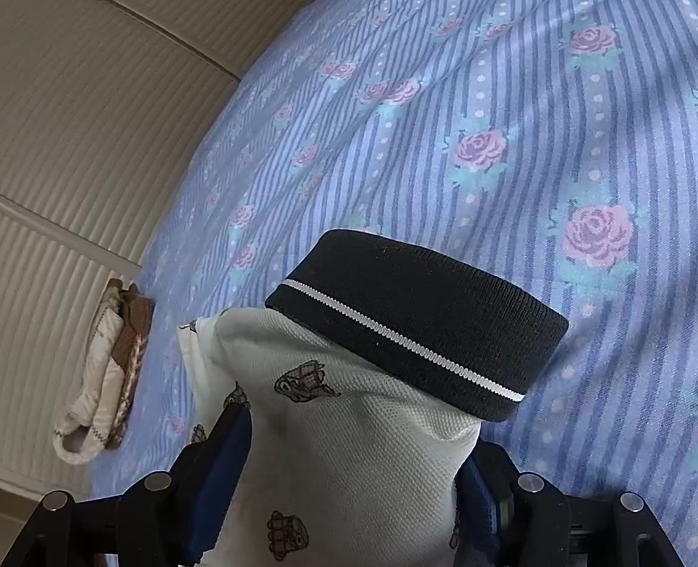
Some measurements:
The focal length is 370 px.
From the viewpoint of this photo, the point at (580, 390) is 0.079m away.
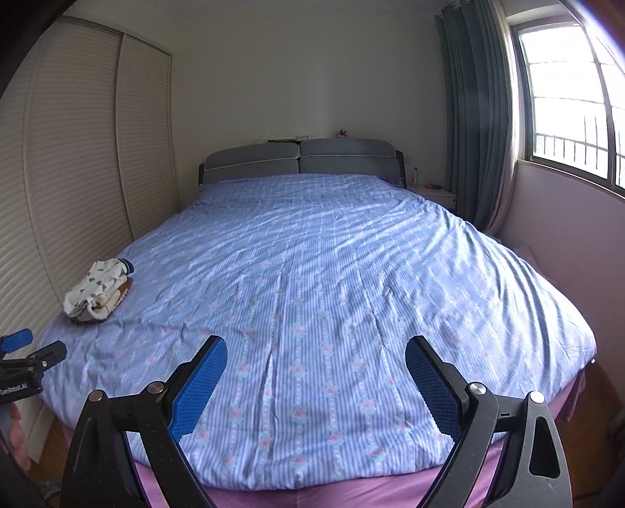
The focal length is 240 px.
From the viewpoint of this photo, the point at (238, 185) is 1.737m away.
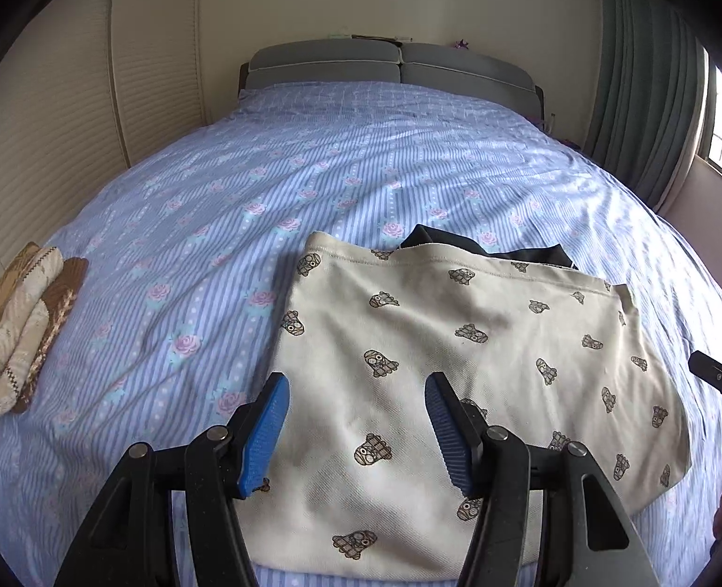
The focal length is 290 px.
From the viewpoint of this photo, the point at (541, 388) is 0.163m away.
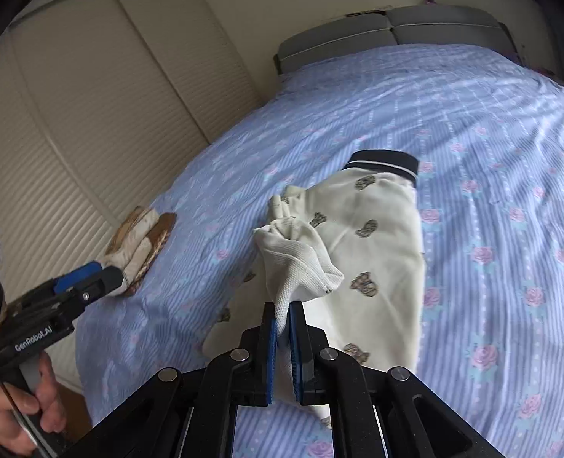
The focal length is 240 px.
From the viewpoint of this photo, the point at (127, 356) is 0.261m away.
